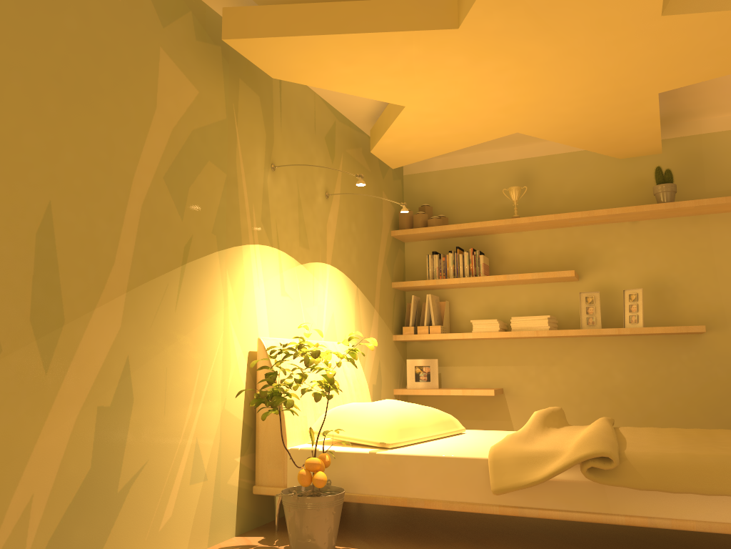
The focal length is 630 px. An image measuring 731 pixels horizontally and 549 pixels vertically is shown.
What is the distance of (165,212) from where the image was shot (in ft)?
8.41

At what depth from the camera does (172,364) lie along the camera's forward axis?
2538 mm

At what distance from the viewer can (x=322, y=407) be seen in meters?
3.27

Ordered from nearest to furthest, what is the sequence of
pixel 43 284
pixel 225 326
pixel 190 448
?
pixel 43 284
pixel 190 448
pixel 225 326

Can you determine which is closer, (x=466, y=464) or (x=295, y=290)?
(x=466, y=464)

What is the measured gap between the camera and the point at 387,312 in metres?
4.69

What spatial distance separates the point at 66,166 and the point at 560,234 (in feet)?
11.5

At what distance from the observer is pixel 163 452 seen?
246 centimetres

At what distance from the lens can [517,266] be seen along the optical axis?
475 cm

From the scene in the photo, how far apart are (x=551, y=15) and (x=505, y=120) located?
1119mm

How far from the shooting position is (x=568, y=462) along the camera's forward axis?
89.3 inches

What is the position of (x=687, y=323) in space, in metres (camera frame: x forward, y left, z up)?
(4.24, -2.16, -0.33)

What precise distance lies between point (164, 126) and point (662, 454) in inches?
90.1

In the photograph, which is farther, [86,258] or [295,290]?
[295,290]

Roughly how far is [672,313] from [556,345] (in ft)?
2.60

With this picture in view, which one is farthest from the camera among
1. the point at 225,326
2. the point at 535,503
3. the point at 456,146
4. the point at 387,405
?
the point at 456,146

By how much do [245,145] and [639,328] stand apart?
2.73 metres

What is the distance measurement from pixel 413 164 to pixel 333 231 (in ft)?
5.00

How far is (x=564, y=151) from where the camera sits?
4.71m

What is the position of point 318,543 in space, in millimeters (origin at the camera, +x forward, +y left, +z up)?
(2447, 181, -1039)

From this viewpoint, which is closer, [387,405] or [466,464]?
[466,464]

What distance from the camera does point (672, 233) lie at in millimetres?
4349

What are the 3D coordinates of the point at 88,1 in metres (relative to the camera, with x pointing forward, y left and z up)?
(2.26, 0.99, 0.98)
